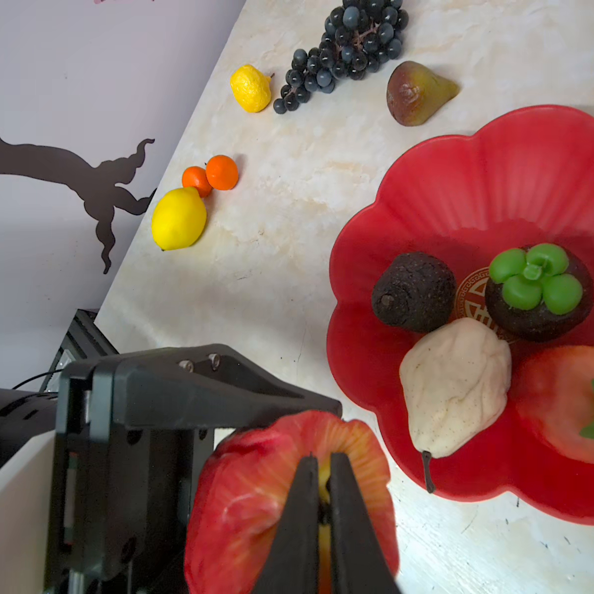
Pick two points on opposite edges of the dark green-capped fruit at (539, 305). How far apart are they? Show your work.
Physical span: about 5.9 cm
Edge pixels: (539, 244), (539, 341)
Span in pixels = 341 - 244 = 97 px
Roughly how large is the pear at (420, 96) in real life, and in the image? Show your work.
Physical span: about 5.3 cm
Edge pixels: (397, 67), (434, 112)
Span in pixels = sqrt((434 - 397)^2 + (112 - 67)^2) = 58 px
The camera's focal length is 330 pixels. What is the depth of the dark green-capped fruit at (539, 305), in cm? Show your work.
Depth = focal length * physical span / span in pixels = 330 * 5.9 / 97 = 20.1 cm
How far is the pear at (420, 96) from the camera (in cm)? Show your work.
Depth = focal length * physical span / span in pixels = 330 * 5.3 / 58 = 30.2 cm
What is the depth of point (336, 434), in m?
0.11
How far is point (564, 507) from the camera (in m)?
0.18
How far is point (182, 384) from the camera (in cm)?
12.1
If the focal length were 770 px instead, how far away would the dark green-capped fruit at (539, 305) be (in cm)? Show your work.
Depth = focal length * physical span / span in pixels = 770 * 5.9 / 97 = 46.8 cm
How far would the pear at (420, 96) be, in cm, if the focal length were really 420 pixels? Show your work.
Depth = focal length * physical span / span in pixels = 420 * 5.3 / 58 = 38.4 cm
